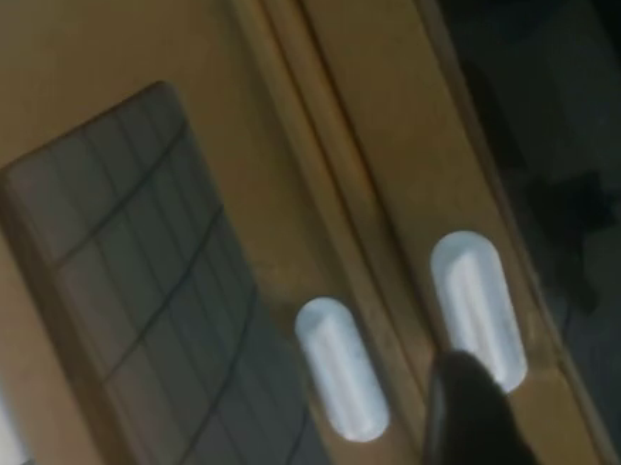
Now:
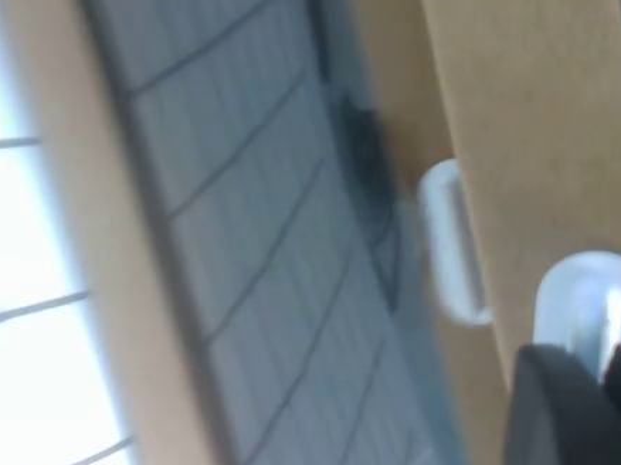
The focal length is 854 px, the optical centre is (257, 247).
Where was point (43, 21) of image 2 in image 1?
out of view
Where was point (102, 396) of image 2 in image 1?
out of view
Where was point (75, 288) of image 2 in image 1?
[21, 458]
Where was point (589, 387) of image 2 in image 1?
on the gripper
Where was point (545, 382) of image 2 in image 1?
on the gripper
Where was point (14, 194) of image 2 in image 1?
out of view
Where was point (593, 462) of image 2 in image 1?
on the gripper
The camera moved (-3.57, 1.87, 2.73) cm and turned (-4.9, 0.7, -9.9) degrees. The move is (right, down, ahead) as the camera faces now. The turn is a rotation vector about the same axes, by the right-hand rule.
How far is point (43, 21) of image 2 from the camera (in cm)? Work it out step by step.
Match in image 1: out of view, so can't triangulate
Estimated depth ~ 25.4 cm
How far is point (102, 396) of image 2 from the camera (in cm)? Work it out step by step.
Match in image 1: out of view, so can't triangulate
Estimated depth ~ 27.3 cm
